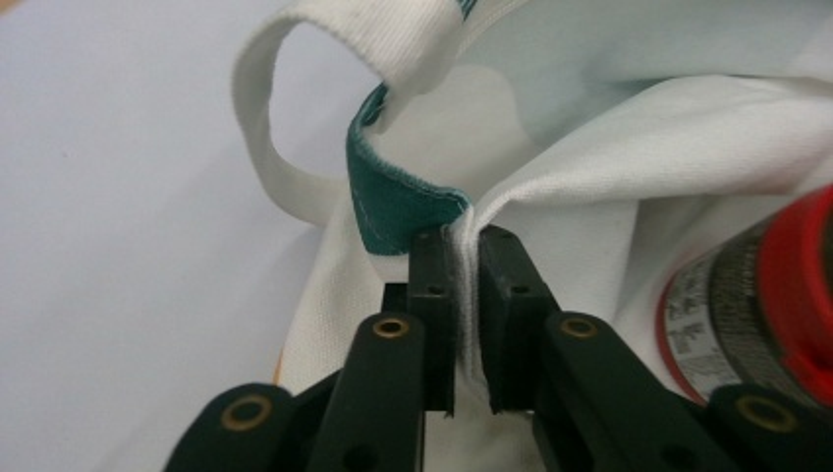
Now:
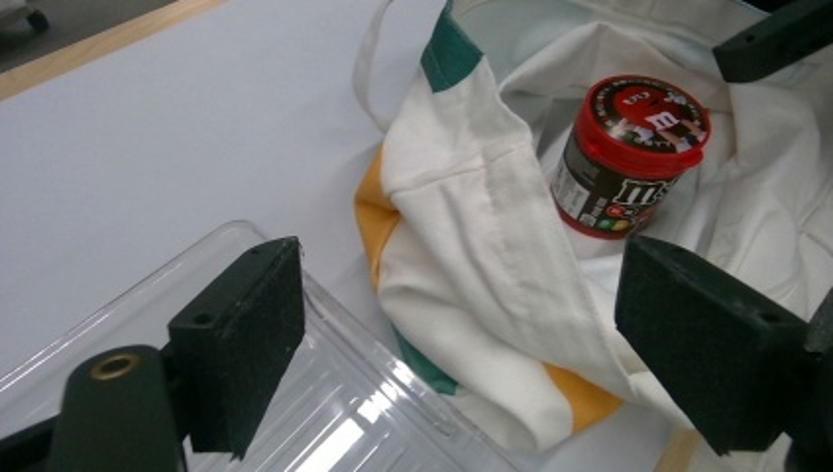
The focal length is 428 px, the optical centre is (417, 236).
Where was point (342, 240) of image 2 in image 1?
hidden
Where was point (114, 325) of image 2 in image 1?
out of view
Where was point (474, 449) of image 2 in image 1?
out of view
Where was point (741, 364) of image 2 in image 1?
on the gripper
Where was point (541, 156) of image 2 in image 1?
[637, 243]
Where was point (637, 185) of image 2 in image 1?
out of view
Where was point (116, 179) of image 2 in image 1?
out of view
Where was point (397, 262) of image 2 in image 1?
out of view
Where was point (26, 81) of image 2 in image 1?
out of view
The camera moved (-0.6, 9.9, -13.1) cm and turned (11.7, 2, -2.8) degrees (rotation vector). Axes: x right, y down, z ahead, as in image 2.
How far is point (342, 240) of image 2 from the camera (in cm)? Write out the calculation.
Match in image 1: hidden, so can't triangulate
Estimated depth: about 26.2 cm
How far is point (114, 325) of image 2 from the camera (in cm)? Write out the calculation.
Match in image 1: out of view, so can't triangulate
Estimated depth: about 23.1 cm
